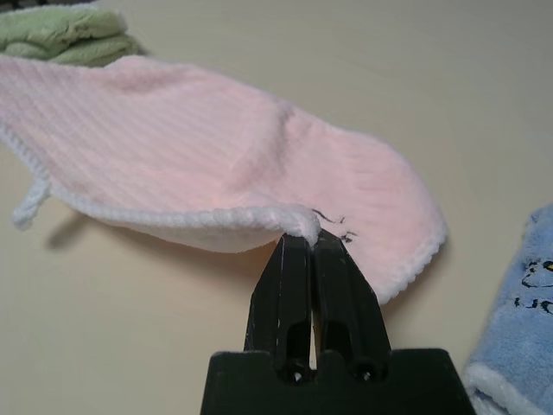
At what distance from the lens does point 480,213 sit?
24.2 centimetres

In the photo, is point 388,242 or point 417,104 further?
point 417,104

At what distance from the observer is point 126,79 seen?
0.333 metres

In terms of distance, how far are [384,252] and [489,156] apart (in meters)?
0.173

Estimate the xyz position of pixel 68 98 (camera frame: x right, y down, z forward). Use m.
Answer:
(-0.185, -0.099, 0.308)

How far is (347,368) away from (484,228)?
0.214 m

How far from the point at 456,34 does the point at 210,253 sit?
496 mm

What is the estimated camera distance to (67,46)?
16.13 inches

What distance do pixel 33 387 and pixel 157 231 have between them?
0.100m

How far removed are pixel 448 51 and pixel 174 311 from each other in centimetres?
46.9

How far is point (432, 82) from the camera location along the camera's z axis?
1.262 ft

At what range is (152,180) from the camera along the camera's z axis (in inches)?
9.43

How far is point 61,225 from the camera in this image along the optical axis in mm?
242

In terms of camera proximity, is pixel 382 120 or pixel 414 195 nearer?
pixel 414 195

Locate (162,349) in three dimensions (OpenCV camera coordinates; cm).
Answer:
(-5.8, 7.7, 18.1)

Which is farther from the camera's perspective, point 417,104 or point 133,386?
point 417,104

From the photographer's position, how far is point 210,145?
0.264m

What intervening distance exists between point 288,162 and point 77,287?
0.159 m

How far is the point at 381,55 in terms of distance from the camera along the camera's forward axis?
0.442m

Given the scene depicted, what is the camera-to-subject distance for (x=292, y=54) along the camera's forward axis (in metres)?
0.452

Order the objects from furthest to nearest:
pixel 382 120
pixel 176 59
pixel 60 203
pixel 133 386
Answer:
1. pixel 176 59
2. pixel 382 120
3. pixel 60 203
4. pixel 133 386

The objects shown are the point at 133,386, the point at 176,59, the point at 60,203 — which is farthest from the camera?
the point at 176,59

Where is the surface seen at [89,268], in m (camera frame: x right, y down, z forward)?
(-0.117, 0.040, 0.218)
